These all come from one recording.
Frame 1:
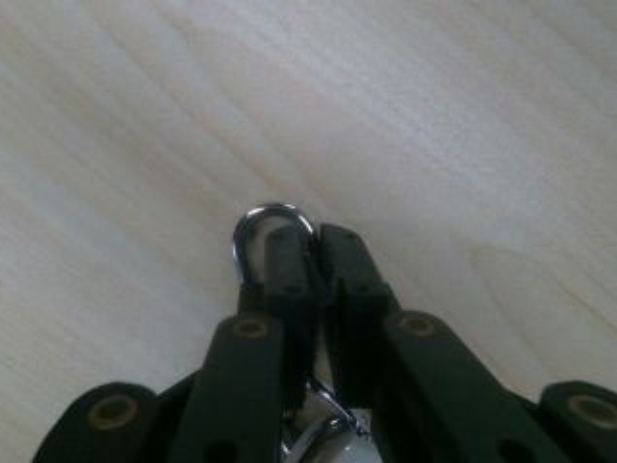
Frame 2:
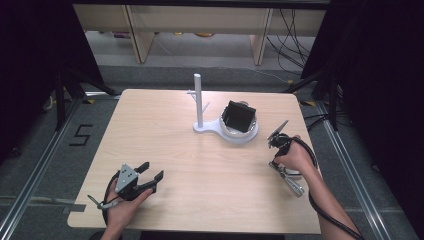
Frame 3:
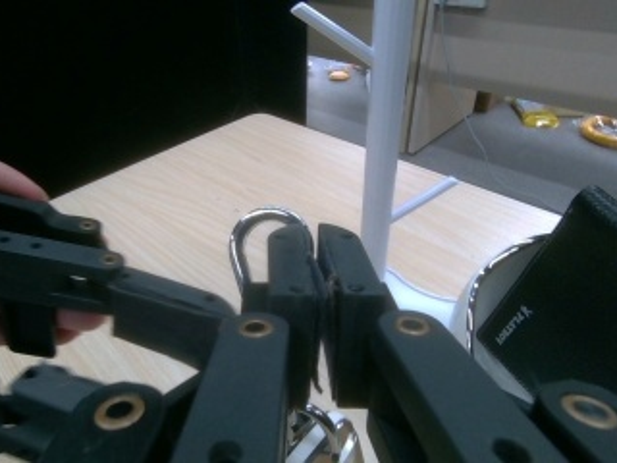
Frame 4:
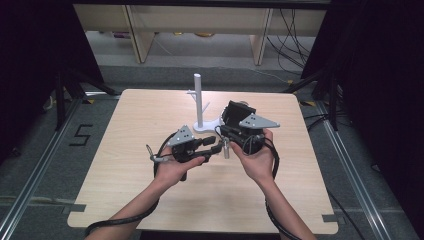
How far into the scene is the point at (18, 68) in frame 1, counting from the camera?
approx. 10.0cm
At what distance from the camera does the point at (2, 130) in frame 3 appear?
approx. 71.8cm
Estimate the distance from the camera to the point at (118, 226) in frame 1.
approx. 10.7cm
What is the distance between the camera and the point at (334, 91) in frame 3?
approx. 239.0cm
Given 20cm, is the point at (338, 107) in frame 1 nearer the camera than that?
yes
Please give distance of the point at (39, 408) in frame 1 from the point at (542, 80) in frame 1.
approx. 16.0cm
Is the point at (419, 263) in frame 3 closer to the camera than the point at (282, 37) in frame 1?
no
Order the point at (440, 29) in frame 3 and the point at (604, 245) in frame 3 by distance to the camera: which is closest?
the point at (604, 245) in frame 3
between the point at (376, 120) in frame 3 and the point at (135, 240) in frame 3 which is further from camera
the point at (135, 240) in frame 3
